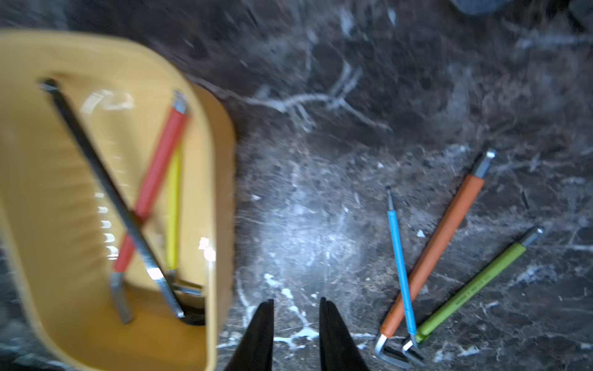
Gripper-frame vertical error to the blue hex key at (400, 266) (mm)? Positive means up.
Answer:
-57
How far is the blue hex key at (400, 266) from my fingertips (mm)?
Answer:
137
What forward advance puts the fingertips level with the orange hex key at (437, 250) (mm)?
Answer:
77
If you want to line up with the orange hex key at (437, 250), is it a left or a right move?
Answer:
right
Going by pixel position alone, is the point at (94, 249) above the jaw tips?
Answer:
yes
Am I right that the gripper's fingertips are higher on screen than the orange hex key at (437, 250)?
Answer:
no
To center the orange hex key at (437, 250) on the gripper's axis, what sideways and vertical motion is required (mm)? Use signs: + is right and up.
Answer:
[123, -37]
